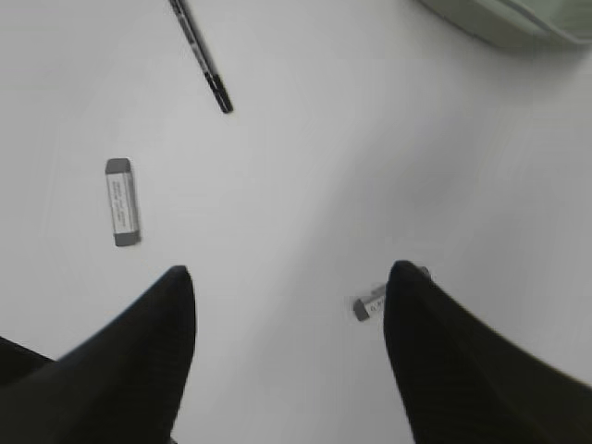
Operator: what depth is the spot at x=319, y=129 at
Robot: 33.7 cm
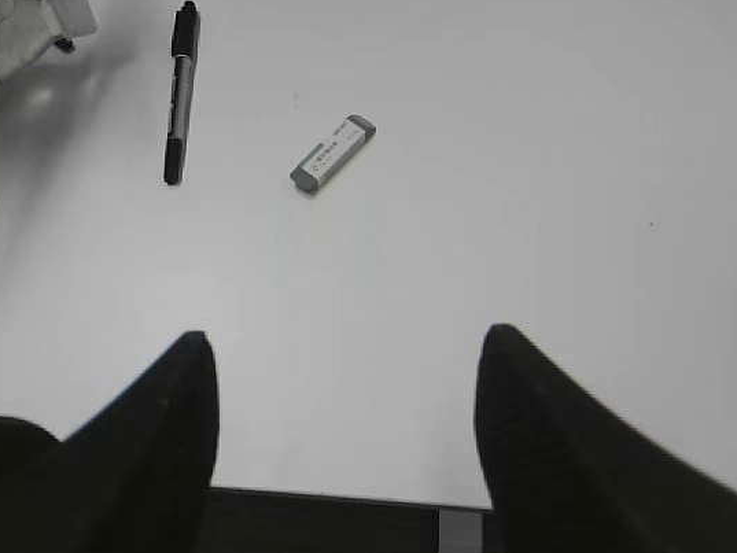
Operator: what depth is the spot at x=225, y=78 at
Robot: 41.8 cm
